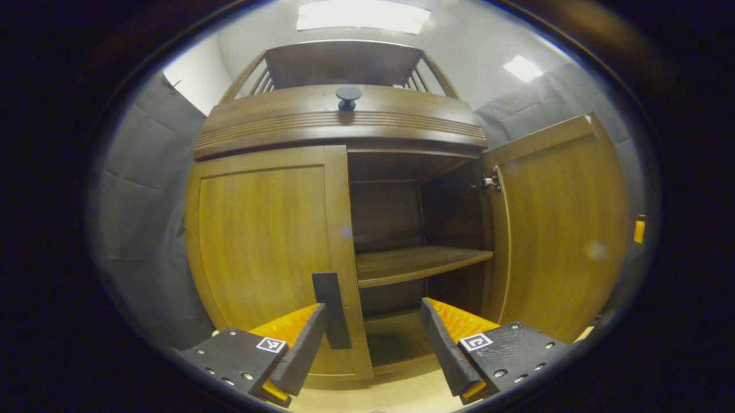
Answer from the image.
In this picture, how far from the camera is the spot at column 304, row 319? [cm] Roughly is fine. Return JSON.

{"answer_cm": 9}

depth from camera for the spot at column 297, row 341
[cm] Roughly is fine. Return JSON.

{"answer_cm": 7}

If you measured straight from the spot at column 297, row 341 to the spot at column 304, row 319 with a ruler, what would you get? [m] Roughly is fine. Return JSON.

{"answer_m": 0.02}

